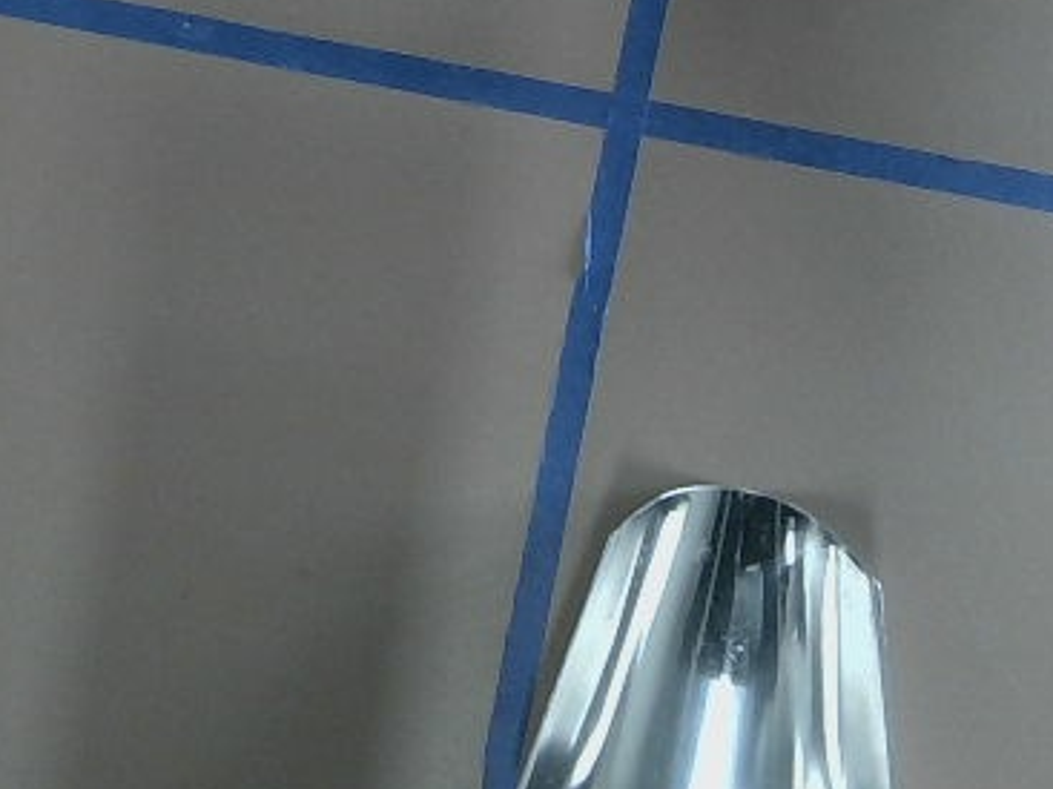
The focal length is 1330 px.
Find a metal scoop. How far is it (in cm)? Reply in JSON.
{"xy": [707, 761], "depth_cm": 33.3}
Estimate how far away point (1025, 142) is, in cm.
35.7
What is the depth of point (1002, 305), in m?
0.356
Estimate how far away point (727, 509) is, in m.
0.348
